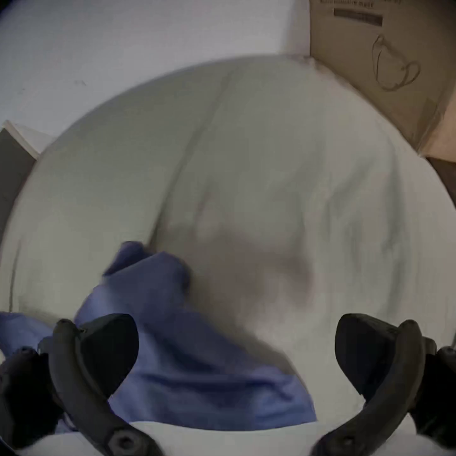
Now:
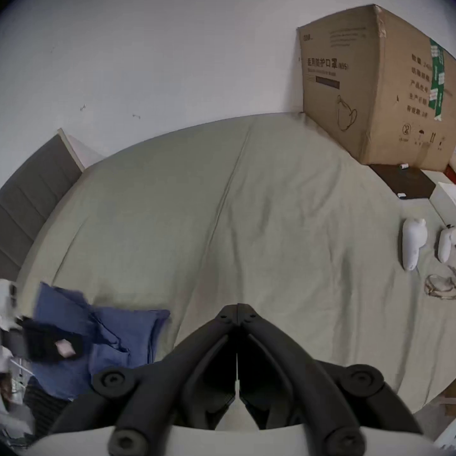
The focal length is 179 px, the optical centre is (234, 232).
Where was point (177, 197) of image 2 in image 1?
[85, 230]
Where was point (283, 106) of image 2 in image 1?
[281, 47]
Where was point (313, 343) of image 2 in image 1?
out of view
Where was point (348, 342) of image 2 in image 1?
out of view
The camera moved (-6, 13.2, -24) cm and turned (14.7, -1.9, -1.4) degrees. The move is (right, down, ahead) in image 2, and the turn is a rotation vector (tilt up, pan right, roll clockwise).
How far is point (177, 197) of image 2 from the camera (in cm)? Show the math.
Same point in image 1: (85, 230)
Lens distortion: too large to triangulate
Depth: about 44.2 cm
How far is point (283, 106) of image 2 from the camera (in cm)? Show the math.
Same point in image 1: (281, 47)
Lens distortion: too large to triangulate
Depth: about 79.9 cm
